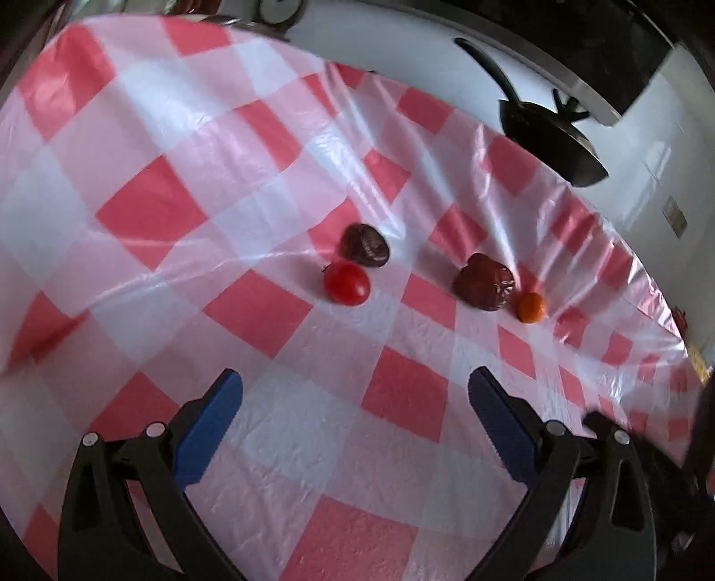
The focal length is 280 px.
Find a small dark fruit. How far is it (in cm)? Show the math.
Location: (364, 244)
Endpoints: (341, 236), (390, 254)
Span in pixels = sqrt((390 - 341)^2 + (254 - 236)^2) = 52 px
True span ≈ 4.8 cm
Depth = focal length * true span / span in pixels = 280 * 4.8 / 52 = 25.8 cm
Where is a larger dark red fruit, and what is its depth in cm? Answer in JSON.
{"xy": [483, 282], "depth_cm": 25.7}
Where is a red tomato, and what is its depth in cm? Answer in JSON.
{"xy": [347, 284], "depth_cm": 19.4}
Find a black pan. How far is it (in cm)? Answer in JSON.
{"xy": [549, 139], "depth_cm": 35.7}
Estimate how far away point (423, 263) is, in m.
0.29
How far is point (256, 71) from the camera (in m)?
0.15
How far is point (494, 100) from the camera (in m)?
0.61
